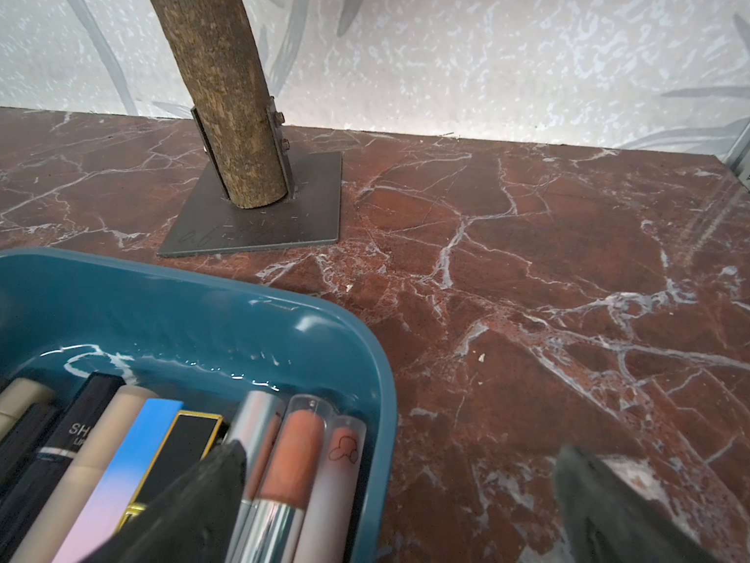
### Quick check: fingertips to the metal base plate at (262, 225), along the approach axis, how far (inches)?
8.2 inches.

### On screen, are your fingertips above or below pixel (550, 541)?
Above.

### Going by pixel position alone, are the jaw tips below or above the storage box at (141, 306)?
Below.

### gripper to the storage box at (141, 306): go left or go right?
Left.

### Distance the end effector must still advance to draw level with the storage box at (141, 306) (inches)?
3.6 inches.

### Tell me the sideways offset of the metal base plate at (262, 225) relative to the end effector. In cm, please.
Left 11.8 centimetres.

